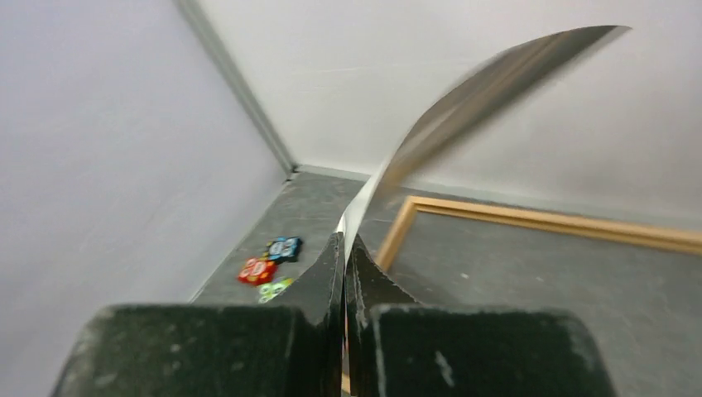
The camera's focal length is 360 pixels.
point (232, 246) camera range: 30.3 inches
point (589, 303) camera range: 17.0 inches
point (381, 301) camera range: 3.1 inches
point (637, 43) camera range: 14.5 inches
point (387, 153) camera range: 27.8 inches
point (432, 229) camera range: 23.6 inches
